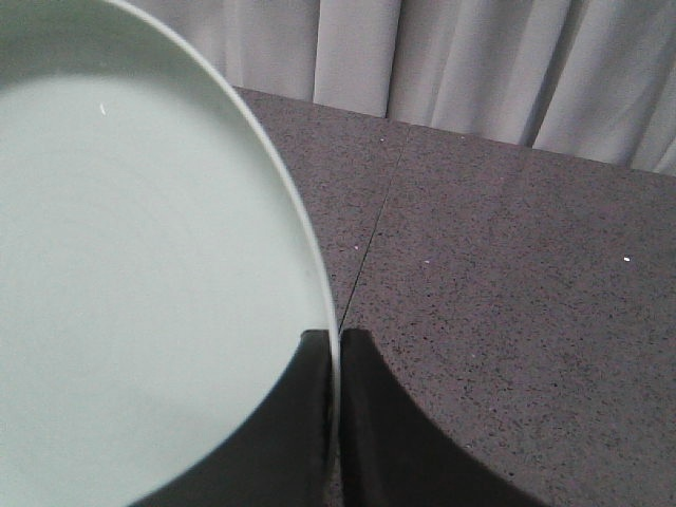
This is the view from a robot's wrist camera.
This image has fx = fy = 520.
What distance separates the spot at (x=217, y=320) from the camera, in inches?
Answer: About 5.5 inches from the camera.
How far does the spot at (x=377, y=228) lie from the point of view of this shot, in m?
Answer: Close to 0.504 metres.
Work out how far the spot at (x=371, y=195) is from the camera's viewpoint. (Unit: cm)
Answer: The depth is 55.2 centimetres.
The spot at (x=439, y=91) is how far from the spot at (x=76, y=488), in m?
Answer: Estimated: 0.594 metres.
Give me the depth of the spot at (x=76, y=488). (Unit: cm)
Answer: Estimated at 14.9 centimetres.
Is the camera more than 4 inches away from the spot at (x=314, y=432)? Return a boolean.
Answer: False
